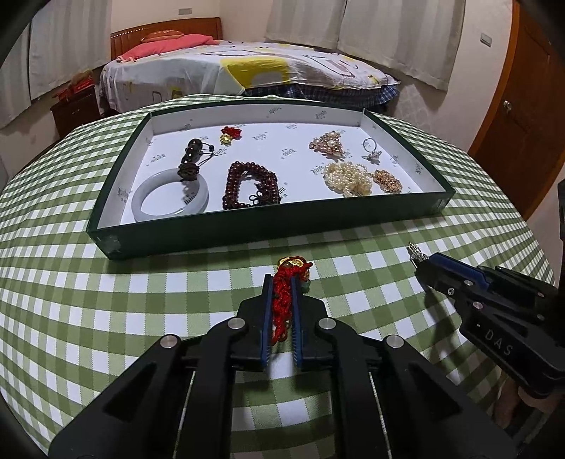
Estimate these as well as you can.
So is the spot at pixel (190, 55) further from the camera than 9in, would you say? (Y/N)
Y
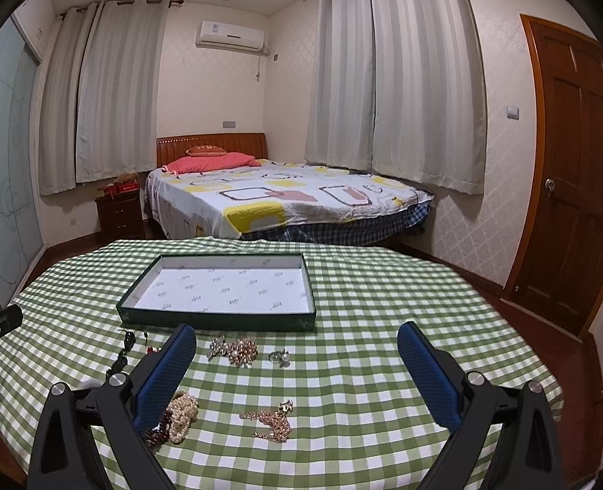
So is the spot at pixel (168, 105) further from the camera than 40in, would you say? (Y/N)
Y
